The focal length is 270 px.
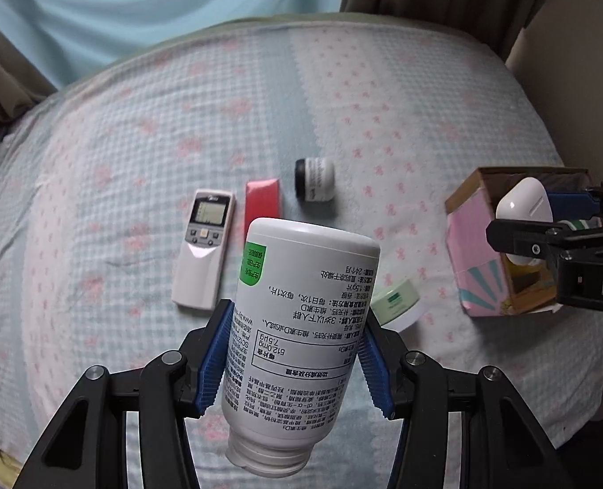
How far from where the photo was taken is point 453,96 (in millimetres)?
449

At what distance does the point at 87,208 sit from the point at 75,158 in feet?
0.55

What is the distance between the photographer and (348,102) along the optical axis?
0.45 m

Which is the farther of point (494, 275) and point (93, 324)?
point (93, 324)

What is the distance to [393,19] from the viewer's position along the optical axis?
0.51 metres

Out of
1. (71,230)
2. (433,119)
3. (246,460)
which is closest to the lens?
(246,460)

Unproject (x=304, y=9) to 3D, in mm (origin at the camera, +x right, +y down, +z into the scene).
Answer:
(17, -742, 623)

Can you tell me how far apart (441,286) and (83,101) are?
2.921 feet

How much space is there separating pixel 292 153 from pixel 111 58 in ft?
2.67

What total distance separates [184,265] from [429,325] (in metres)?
0.34

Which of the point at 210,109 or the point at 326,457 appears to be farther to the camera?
the point at 210,109

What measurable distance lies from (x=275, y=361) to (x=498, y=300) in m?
0.29

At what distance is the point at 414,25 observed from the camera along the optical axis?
19.70 inches

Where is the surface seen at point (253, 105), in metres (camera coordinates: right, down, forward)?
(-0.086, -0.253, 0.442)

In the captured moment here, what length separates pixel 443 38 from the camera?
485 millimetres

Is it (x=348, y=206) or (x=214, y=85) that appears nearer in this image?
(x=348, y=206)

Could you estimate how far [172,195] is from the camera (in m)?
0.38

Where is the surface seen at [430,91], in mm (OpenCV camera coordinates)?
(269, -313, 450)

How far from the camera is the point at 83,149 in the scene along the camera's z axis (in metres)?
0.43

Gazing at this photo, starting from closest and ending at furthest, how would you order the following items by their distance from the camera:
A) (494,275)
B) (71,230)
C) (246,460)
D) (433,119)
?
1. (246,460)
2. (494,275)
3. (71,230)
4. (433,119)

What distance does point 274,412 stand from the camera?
0.257 ft

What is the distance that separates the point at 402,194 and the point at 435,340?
0.21 metres

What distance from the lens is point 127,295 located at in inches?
13.11
